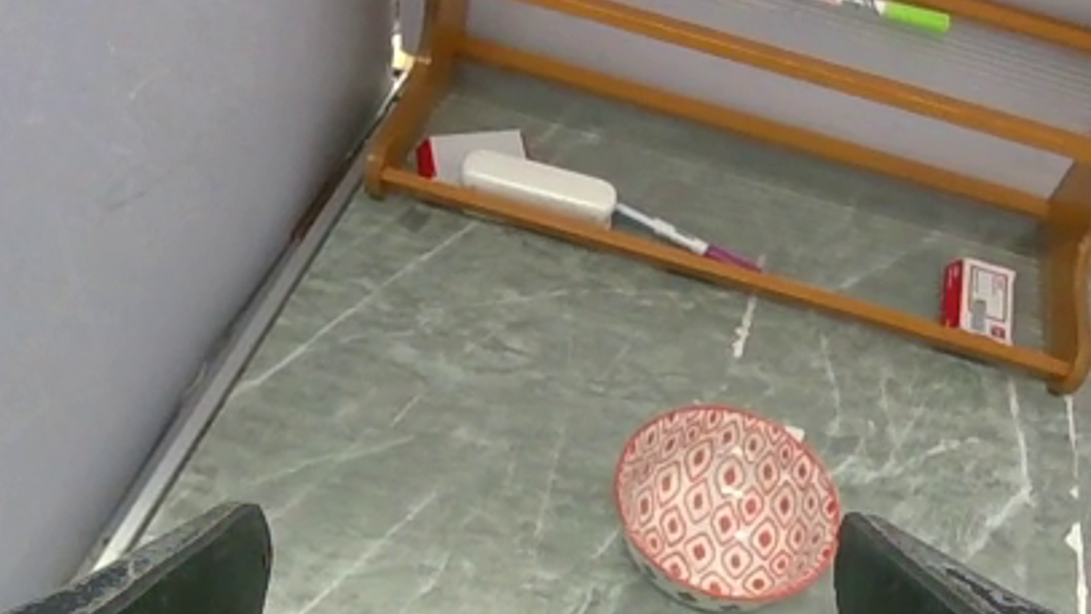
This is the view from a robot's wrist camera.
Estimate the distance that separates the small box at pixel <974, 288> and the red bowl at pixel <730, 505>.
26.7 cm
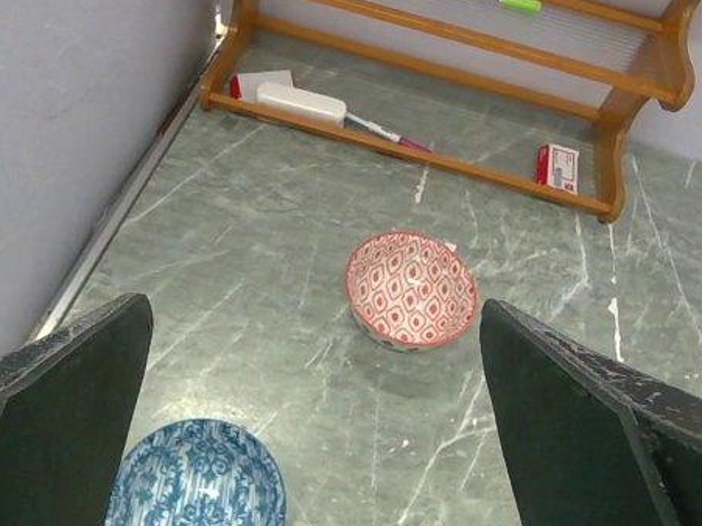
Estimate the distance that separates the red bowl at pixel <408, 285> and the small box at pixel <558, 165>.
26.6 cm
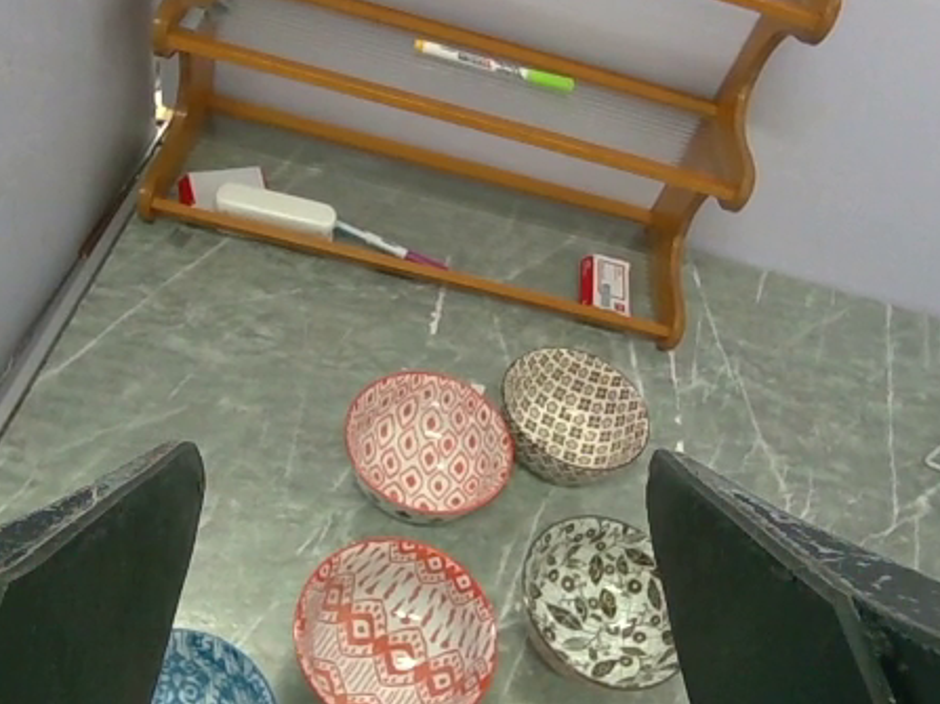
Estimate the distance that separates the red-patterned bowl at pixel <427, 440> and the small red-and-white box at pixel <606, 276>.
27.2 cm
